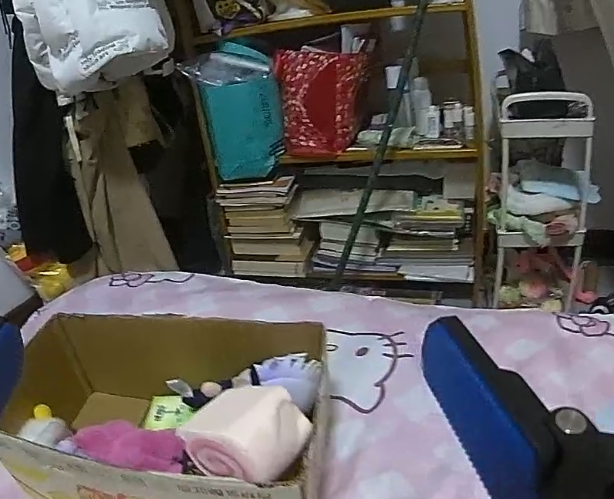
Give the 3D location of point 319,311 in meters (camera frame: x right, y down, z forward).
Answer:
(0.016, 0.075, 0.577)

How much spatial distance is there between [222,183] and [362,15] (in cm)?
54.5

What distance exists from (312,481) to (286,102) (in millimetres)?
944

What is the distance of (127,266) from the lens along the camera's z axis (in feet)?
4.187

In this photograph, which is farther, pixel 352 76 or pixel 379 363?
pixel 352 76

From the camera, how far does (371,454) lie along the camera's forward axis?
372 millimetres

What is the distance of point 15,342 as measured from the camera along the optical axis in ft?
0.313

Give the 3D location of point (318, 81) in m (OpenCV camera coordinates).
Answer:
(0.034, -0.375, 1.029)

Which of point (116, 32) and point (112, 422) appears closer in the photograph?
point (112, 422)

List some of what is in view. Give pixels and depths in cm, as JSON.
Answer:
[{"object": "white trolley", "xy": [542, 211], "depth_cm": 89.1}, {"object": "small white-and-yellow toy", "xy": [42, 423], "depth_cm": 32.9}, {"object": "cluttered wooden shelf", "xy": [342, 150], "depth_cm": 110.8}, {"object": "green packet", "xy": [170, 413], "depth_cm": 38.0}, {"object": "rolled pale pink towel", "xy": [249, 435], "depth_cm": 24.3}, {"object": "magenta plush", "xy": [126, 446], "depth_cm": 32.5}]

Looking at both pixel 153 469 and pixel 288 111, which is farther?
pixel 288 111

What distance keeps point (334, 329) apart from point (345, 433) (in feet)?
0.523

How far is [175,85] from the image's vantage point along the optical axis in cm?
126.9

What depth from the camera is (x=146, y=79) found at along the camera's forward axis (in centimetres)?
117.6

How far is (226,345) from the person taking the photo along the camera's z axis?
0.378 metres

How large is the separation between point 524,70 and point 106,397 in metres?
0.860

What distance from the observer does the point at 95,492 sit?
0.924 ft

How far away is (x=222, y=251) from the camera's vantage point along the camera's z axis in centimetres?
131.5
